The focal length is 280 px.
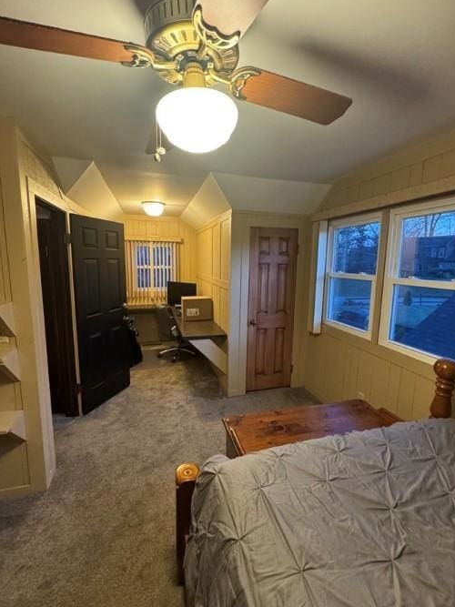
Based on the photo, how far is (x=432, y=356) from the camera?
77.9 inches

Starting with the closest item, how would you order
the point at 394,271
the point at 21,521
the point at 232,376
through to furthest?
1. the point at 21,521
2. the point at 394,271
3. the point at 232,376

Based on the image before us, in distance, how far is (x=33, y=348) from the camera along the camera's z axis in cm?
184

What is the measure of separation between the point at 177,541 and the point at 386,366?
76.5 inches

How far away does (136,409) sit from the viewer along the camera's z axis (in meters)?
2.99

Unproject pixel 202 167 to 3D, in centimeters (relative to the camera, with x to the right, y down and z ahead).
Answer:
(-22, -122, 248)

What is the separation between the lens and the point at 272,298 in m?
3.31

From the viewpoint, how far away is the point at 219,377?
3.69 metres

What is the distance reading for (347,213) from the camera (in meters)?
2.59

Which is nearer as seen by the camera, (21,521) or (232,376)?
(21,521)

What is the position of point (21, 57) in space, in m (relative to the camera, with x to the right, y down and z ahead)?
(-0.86, -1.03, 1.16)

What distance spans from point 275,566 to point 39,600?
1.34 meters

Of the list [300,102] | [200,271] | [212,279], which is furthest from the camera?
[200,271]

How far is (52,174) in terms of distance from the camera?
235 centimetres

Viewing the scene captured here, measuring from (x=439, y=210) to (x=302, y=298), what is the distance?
5.50ft

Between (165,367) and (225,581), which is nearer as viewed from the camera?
(225,581)

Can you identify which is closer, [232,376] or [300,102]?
[300,102]

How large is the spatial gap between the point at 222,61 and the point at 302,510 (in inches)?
60.7

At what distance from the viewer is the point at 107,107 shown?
4.99 feet

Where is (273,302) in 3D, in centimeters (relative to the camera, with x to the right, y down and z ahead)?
(56, -1, 332)

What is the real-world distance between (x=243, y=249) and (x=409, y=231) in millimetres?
1573

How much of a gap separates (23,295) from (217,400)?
2.20 meters

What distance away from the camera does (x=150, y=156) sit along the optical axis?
2.23 metres
